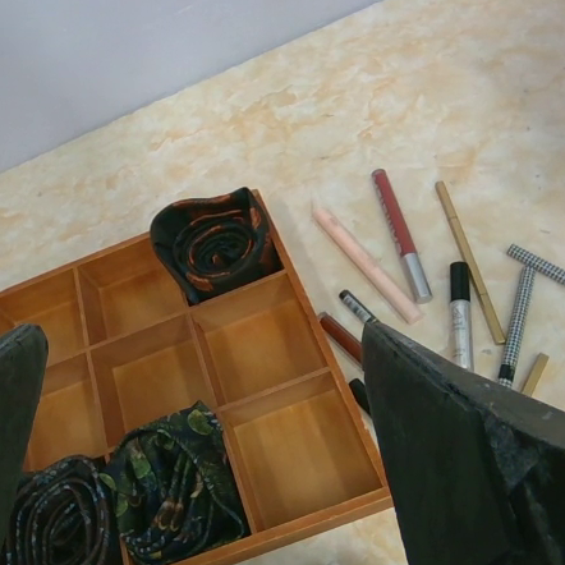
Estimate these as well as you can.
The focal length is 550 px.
How far to the side of the end effector does the teal patterned cloth at (166, 476) lie?
Options: left 0.021m | right 0.021m
Answer: left 0.021m
Fingertips to the wooden compartment organizer at (152, 354): how far?
Options: 0.149m | 0.704m | 0.068m | 0.324m
Answer: 0.324m
How far ahead of your fingertips is the teal patterned cloth at (166, 476), counting only the way the gripper faces?
Options: 0.120m | 0.057m | 0.040m | 0.083m
Answer: 0.040m
